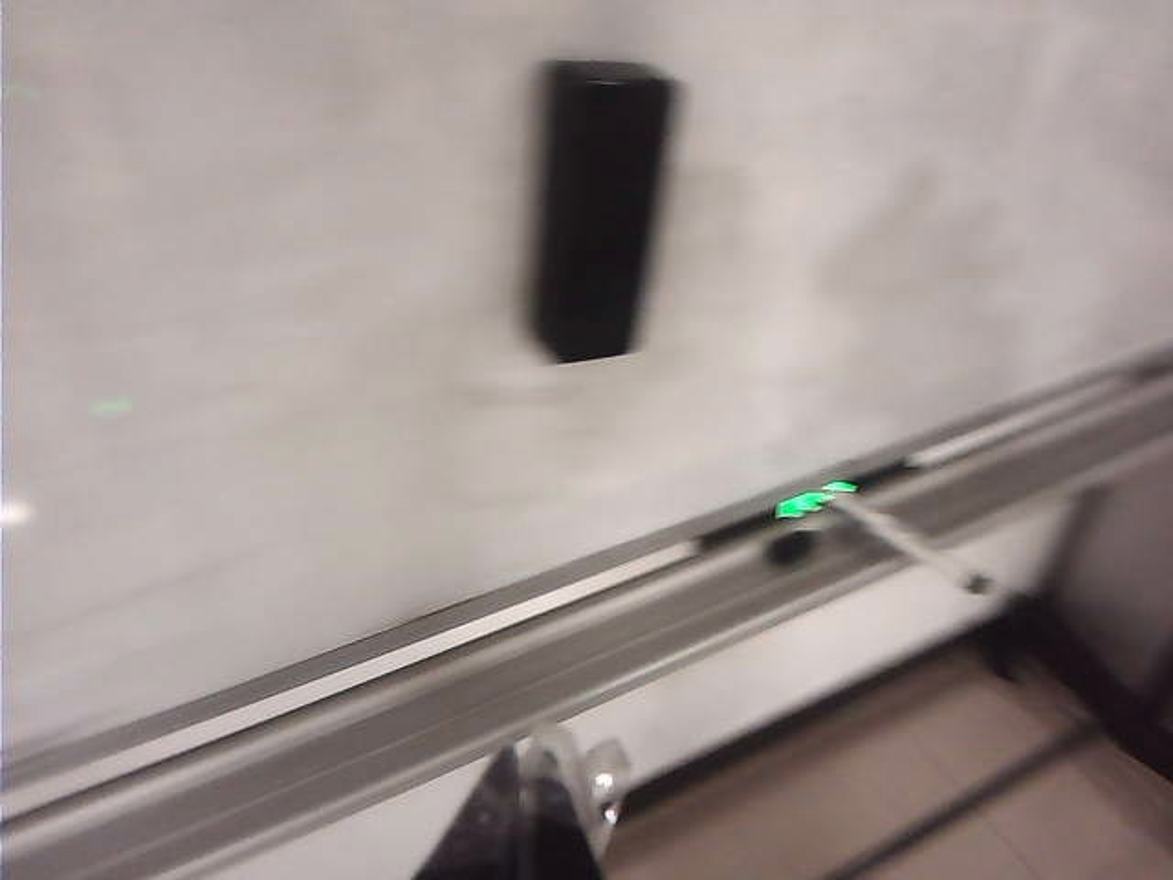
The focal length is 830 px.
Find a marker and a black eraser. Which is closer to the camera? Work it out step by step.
Marker: pixel (898, 543), depth ≈ 56.3 cm
Black eraser: pixel (603, 209), depth ≈ 33.9 cm
Depths: 33.9 < 56.3
Closer to the camera: black eraser
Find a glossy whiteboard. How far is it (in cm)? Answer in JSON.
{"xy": [277, 275], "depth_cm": 33.0}
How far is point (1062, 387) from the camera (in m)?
0.669
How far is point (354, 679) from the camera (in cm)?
47.6
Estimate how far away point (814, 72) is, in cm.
38.3
